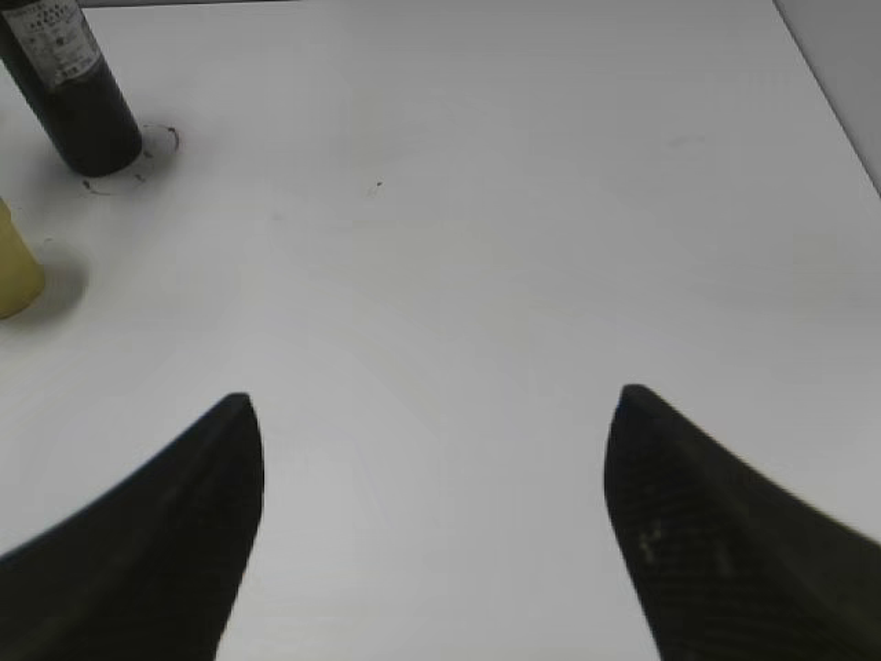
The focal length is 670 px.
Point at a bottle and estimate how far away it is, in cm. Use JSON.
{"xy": [76, 97], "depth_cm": 42.3}
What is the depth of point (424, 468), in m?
0.352
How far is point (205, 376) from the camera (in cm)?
39.0
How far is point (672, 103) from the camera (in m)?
0.512
